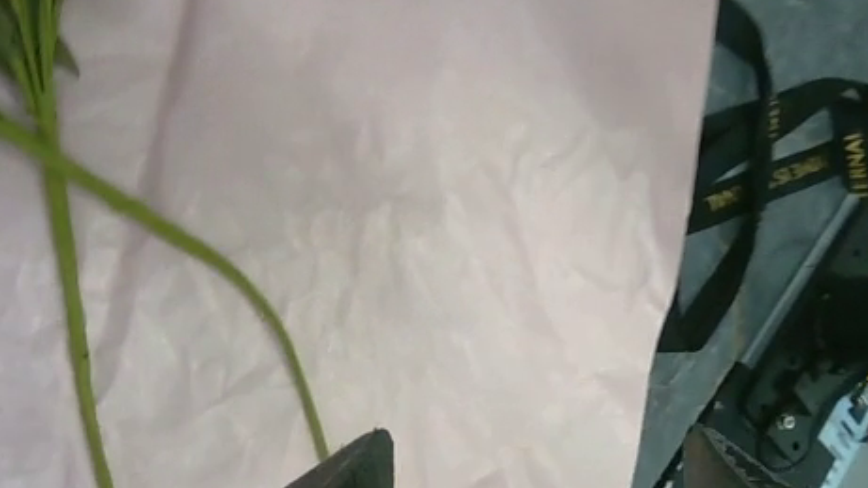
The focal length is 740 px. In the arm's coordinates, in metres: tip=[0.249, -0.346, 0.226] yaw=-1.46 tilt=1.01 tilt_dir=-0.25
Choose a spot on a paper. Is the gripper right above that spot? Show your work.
Paper: at (418, 108)
Going straight down, the gripper lands at: (311, 412)
Offset right in the picture: about 0.045 m
Offset up in the picture: about 0.144 m
Picture right, in the arm's axes = (cos(yaw), sin(yaw)) = (cos(-1.46), sin(-1.46)) = (0.111, -0.994)
Picture up, in the arm's axes = (-sin(yaw), cos(yaw)) = (0.994, 0.111)
Move = offset right * picture right + offset up * picture up = 0.045 * (0.111, -0.994) + 0.144 * (0.994, 0.111) = (0.148, -0.029) m
Goal = tip + move = (0.249, -0.346) + (0.148, -0.029) = (0.397, -0.375) m
Length of the move = sqrt(0.148^2 + (-0.029)^2) = 0.151 m
Lined up (within 0.02 m)? 0.151 >= 0.02, so no
